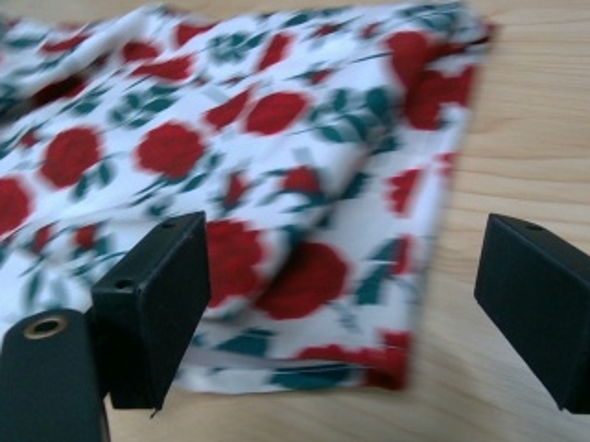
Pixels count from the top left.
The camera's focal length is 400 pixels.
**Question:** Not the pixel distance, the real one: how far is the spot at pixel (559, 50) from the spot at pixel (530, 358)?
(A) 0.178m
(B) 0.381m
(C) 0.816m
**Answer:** A

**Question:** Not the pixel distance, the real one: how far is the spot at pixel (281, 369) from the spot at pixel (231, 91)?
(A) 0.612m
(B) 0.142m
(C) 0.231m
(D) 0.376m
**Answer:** B

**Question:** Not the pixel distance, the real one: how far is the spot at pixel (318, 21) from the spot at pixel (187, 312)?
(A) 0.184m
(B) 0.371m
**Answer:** A

